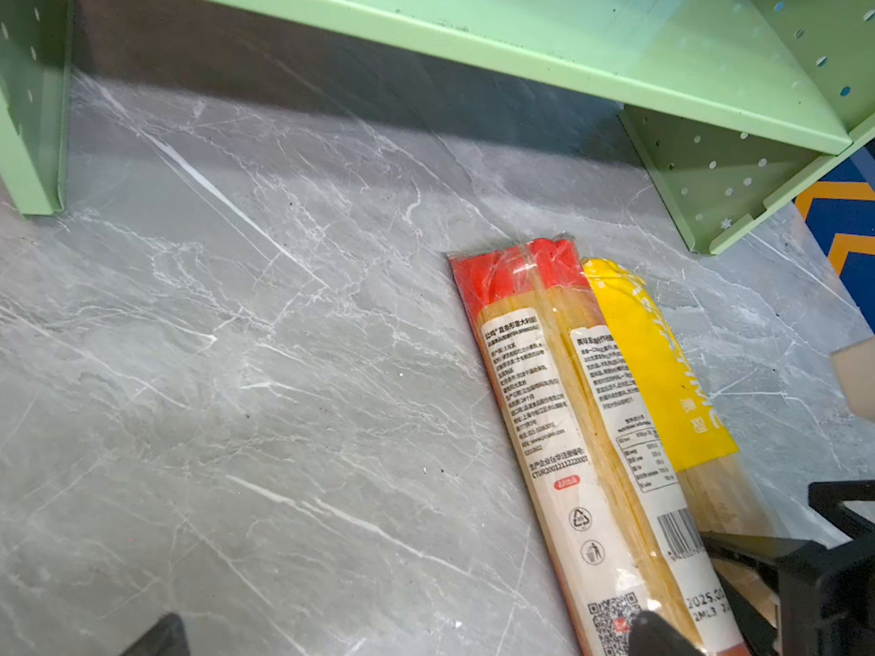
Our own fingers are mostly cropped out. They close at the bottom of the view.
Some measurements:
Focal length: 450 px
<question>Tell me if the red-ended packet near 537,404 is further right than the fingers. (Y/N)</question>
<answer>Y</answer>
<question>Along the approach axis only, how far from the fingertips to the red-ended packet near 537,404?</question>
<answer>6.4 inches</answer>
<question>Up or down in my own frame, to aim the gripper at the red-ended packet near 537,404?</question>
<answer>down</answer>
